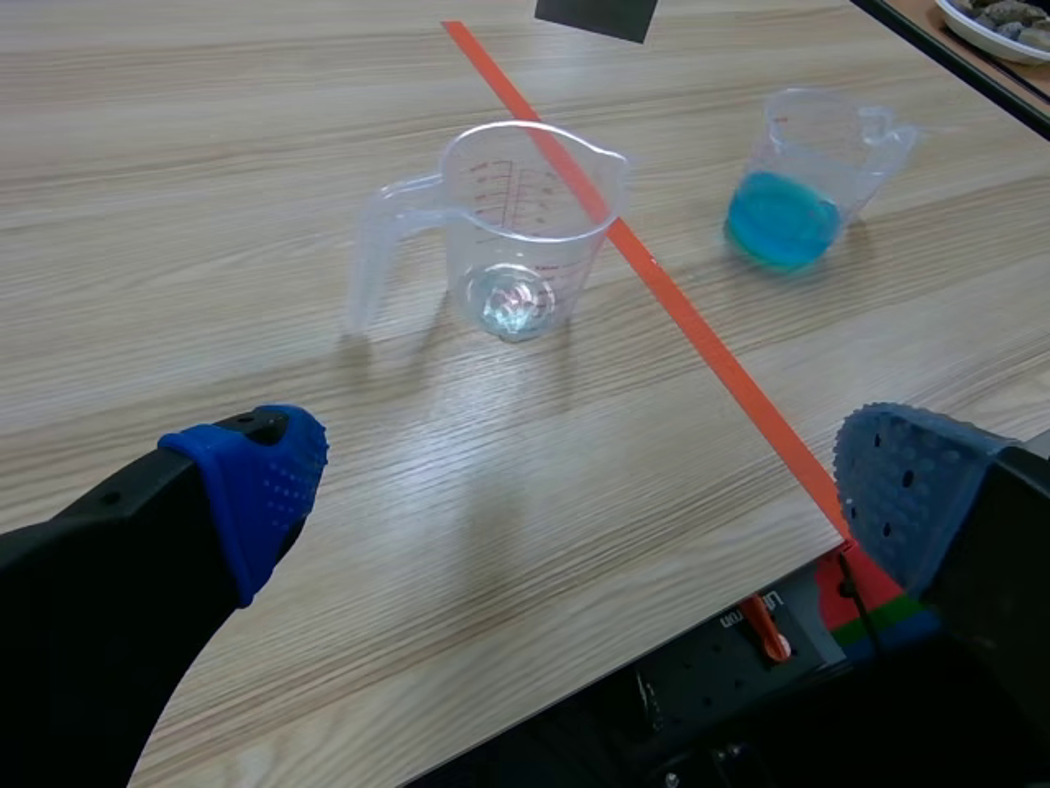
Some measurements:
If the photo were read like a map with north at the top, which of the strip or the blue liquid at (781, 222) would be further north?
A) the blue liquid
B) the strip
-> A
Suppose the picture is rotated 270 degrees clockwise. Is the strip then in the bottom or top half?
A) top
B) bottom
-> A
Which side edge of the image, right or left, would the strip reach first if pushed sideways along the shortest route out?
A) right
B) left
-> A
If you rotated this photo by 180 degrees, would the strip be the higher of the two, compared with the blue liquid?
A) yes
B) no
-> A
